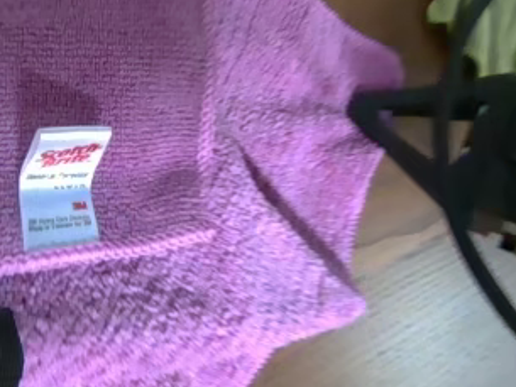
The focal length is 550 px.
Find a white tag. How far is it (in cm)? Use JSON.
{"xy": [66, 149], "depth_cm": 14.8}
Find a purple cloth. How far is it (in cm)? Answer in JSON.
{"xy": [131, 26], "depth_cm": 16.3}
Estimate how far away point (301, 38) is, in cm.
25.5
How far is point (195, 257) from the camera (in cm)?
17.1
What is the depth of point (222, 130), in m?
0.179
